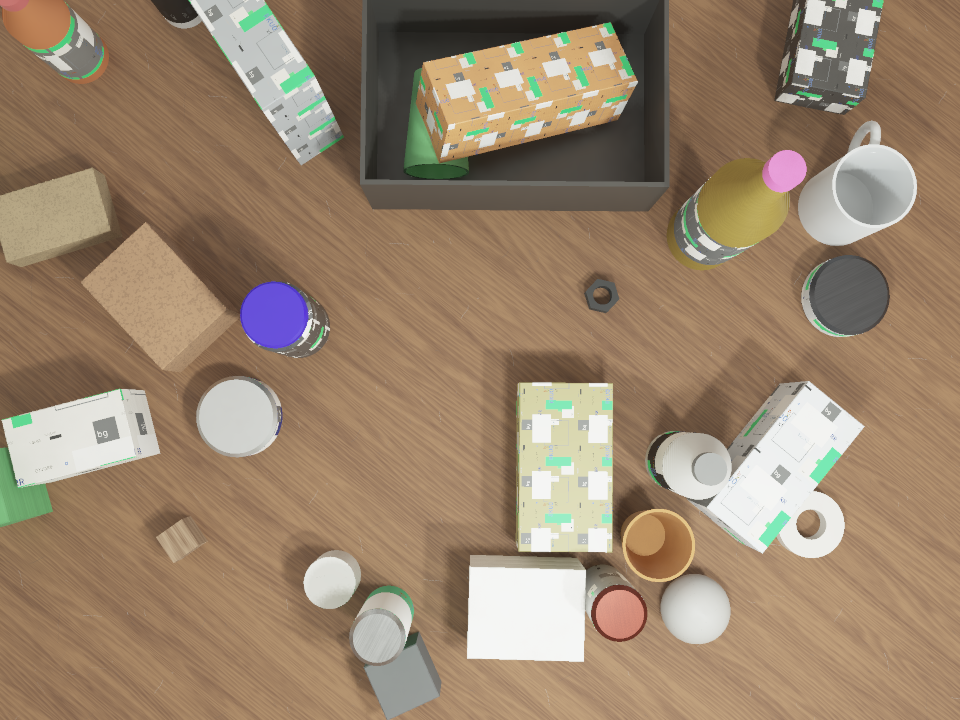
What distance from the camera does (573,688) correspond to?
106.6 centimetres

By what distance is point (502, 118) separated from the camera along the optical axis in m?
0.979

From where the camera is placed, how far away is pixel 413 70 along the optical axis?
3.598 ft

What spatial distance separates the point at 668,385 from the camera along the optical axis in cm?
108.3

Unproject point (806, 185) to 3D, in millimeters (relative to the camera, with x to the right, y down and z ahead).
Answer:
(353, -189, 1086)

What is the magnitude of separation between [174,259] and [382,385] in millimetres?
251

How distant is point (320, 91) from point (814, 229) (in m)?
0.535

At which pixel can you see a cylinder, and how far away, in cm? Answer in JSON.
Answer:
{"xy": [332, 579], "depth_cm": 102.1}

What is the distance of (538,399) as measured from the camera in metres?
1.012

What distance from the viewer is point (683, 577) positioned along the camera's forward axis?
3.391 feet

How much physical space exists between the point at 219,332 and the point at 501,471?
0.336m

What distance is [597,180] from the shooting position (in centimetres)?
109.1

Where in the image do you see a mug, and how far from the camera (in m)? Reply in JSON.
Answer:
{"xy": [860, 191], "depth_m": 1.091}

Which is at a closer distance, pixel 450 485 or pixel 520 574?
pixel 520 574

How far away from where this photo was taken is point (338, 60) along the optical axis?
1.100m

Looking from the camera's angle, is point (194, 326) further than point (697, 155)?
No

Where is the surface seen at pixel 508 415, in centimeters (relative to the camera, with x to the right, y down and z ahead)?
(3.1, 6.0, 108.1)

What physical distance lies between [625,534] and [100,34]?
2.550ft

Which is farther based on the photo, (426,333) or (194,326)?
(426,333)
